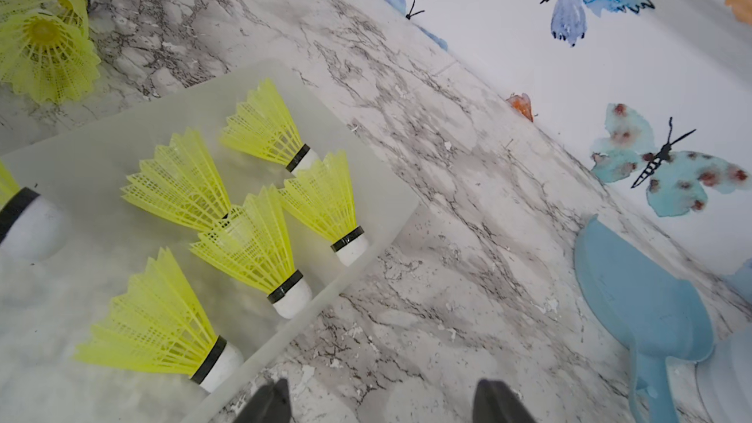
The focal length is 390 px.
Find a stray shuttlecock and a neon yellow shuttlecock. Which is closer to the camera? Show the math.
Stray shuttlecock: pixel (317, 196), depth ≈ 26.8 cm
Neon yellow shuttlecock: pixel (248, 249), depth ≈ 23.2 cm
Comparison: 23.2 < 26.8
Closer to the camera: neon yellow shuttlecock
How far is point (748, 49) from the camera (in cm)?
34.9
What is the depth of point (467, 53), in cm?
51.1
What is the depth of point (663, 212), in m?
0.451
